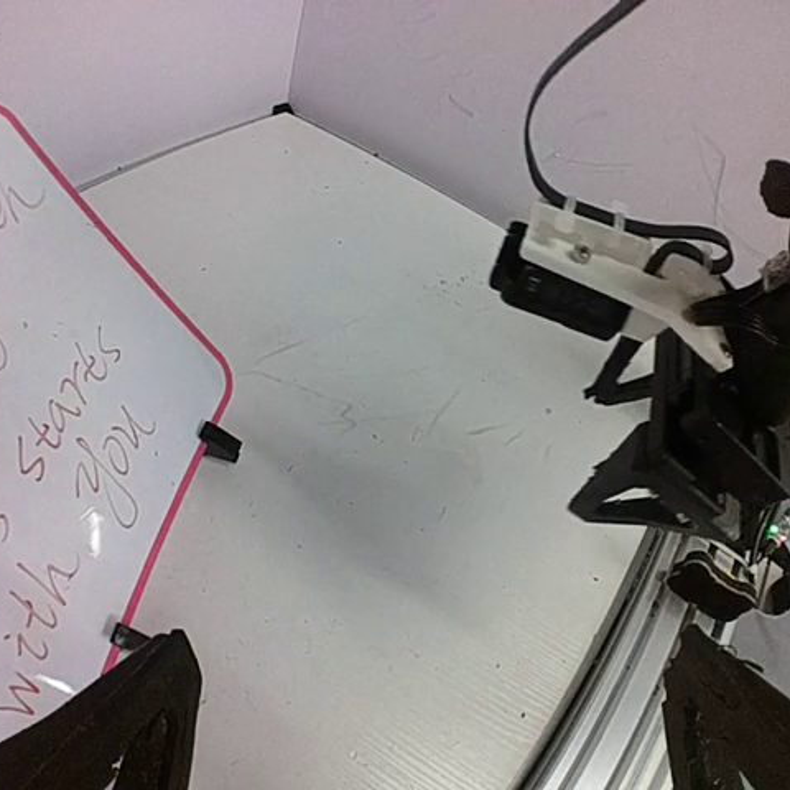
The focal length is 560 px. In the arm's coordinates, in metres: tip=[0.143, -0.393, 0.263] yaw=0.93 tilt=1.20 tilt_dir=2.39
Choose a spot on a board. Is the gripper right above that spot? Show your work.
Board: pixel (71, 382)
Going straight down, the gripper lands at: (316, 756)
Error right in the picture ≈ -0.177 m
Error up in the picture ≈ 0.165 m
Picture right, in the arm's axes = (cos(yaw), sin(yaw)) = (cos(0.93), sin(0.93)) = (0.598, 0.802)
Picture up, in the arm's axes = (-sin(yaw), cos(yaw)) = (-0.802, 0.598)
Move = error right * picture right + error up * picture up = -0.177 * (0.598, 0.802) + 0.165 * (-0.802, 0.598) = (-0.238, -0.043) m
Goal = tip + move = (0.143, -0.393) + (-0.238, -0.043) = (-0.095, -0.436) m
Distance to move = sqrt((-0.238)^2 + (-0.043)^2) = 0.242 m
Lined up (within 0.02 m)? 0.242 >= 0.02, so no
